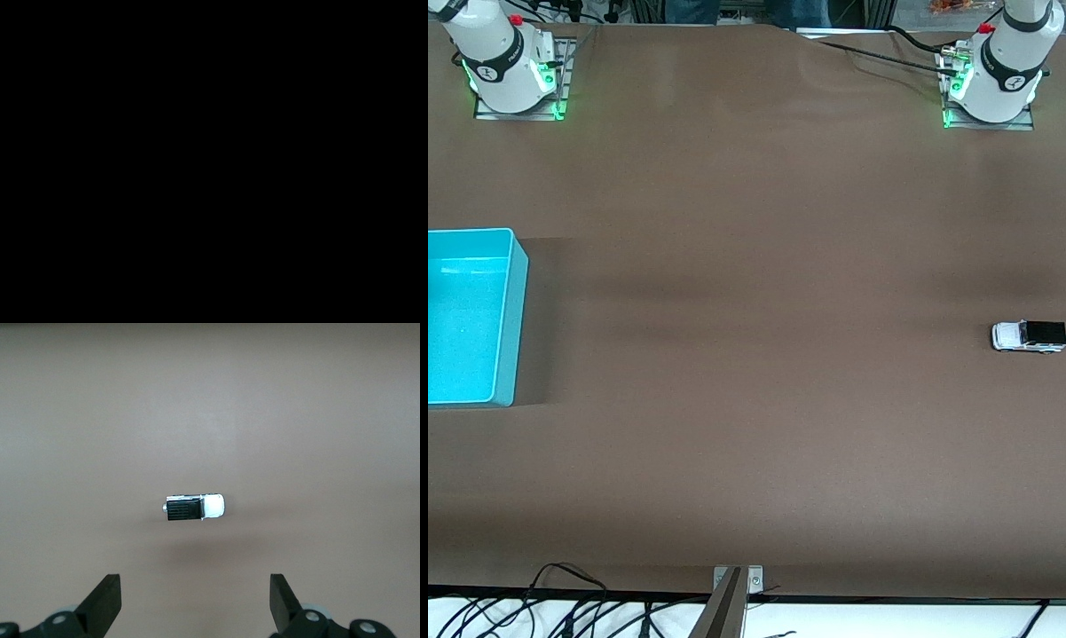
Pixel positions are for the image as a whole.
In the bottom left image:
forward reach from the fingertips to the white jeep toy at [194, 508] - 37.0cm.
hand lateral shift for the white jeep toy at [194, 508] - 2.7cm left.
